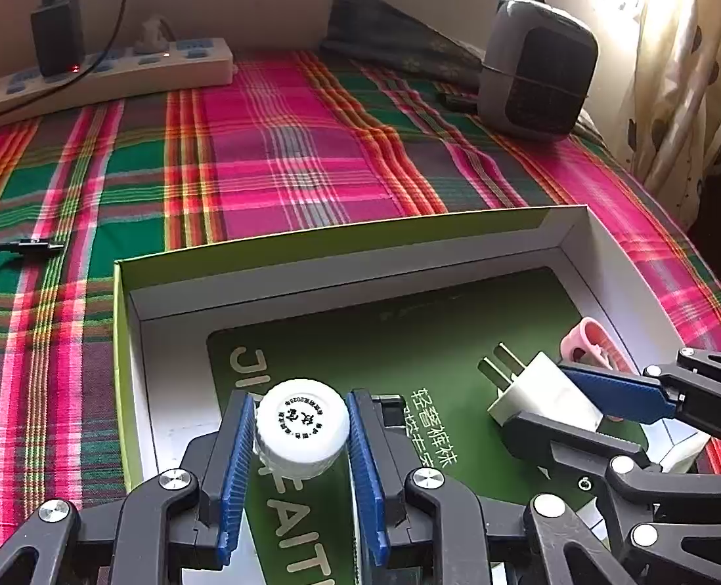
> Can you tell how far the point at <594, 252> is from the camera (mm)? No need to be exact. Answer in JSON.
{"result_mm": 211}
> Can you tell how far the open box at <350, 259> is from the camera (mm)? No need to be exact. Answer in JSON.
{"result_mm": 164}
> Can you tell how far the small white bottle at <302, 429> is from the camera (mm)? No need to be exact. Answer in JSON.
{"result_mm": 113}
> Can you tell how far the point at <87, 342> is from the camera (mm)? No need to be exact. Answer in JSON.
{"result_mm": 132}
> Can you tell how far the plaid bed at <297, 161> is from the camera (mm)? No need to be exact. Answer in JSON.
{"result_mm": 237}
